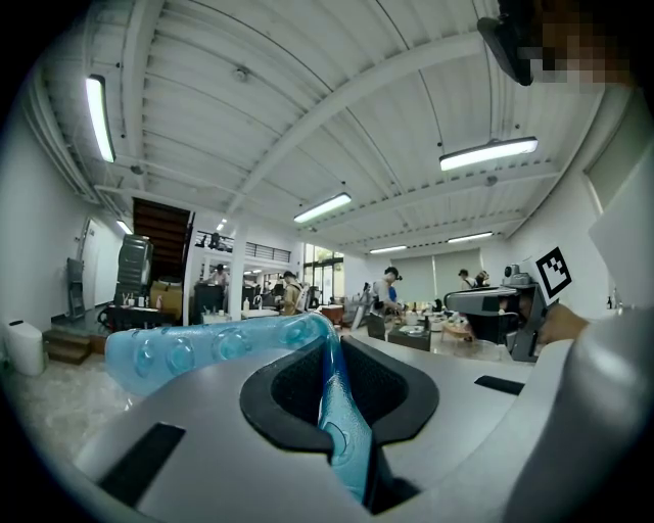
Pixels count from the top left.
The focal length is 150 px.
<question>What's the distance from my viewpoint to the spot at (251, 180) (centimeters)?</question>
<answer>183.5 cm</answer>
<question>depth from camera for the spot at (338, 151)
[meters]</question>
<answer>1.622 m</answer>
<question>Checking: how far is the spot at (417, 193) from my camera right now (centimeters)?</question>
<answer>220.9 cm</answer>
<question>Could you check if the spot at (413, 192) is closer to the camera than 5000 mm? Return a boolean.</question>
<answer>true</answer>
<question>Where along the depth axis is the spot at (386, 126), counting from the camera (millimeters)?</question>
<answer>1236 mm</answer>
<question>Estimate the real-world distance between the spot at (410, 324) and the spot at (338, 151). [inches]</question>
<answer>100.8 in</answer>
